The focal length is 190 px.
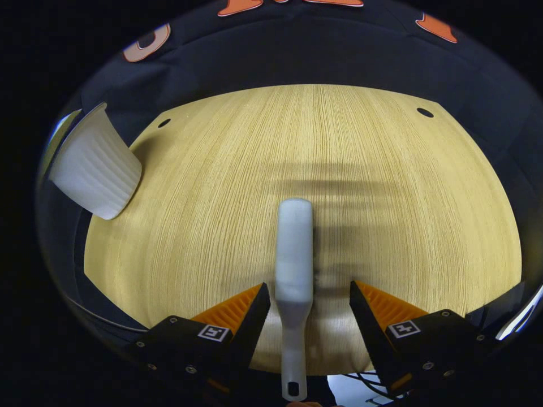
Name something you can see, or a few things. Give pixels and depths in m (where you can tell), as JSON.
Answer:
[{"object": "ribbed bin", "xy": [95, 170]}, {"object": "small broom", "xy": [294, 255]}, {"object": "wooden table", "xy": [404, 186], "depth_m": 0.214}]

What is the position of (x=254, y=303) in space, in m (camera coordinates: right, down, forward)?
(-0.016, 0.084, 0.115)

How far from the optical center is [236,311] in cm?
10.3

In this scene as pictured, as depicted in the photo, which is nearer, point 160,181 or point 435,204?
point 435,204

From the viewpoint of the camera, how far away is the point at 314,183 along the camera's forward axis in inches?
9.61

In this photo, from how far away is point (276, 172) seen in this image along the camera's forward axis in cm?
26.6

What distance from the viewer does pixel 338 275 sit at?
178 millimetres

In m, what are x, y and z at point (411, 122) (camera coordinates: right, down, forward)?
(0.311, -0.221, 0.286)

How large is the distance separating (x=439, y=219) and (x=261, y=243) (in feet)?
0.83

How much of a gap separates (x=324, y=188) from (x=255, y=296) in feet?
0.58

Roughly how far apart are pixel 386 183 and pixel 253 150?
22.4cm

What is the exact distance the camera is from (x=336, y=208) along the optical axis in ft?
0.72

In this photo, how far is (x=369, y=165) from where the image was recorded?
0.801 ft

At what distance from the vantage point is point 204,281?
0.20 meters

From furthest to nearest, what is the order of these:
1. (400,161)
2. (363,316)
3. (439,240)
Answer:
(400,161), (439,240), (363,316)

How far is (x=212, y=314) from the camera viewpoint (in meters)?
0.10

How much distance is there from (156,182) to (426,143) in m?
0.56

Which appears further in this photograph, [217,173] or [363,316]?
[217,173]
